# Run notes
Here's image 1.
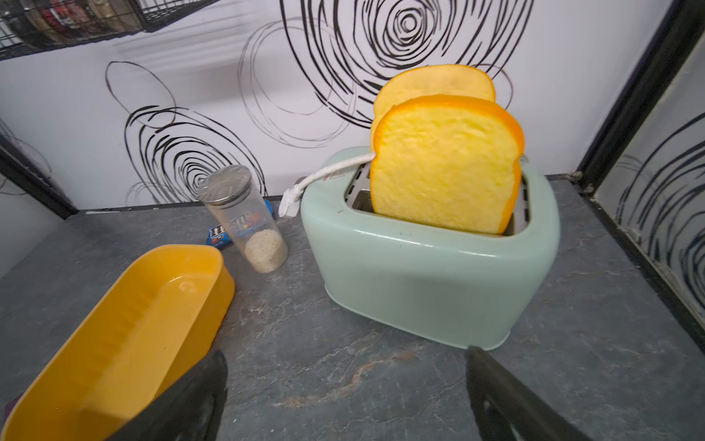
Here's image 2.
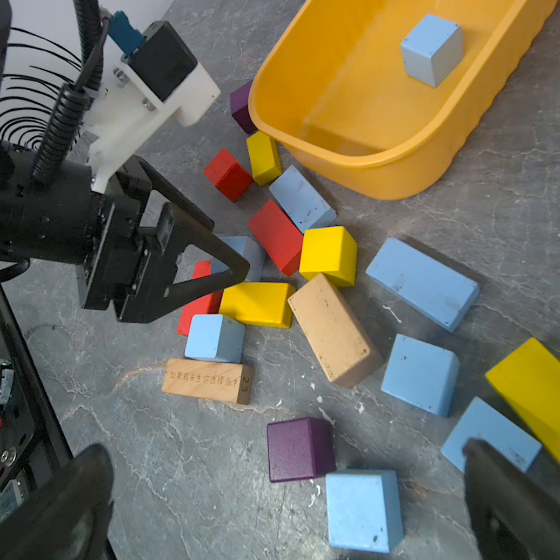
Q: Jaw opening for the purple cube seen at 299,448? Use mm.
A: The purple cube seen at 299,448: about 38 millimetres.
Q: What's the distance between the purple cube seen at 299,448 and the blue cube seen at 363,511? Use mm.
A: My estimate is 42 millimetres.
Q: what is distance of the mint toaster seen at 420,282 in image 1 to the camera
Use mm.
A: 215 millimetres, roughly.
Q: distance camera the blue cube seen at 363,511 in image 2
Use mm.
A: Somewhere near 175 millimetres.
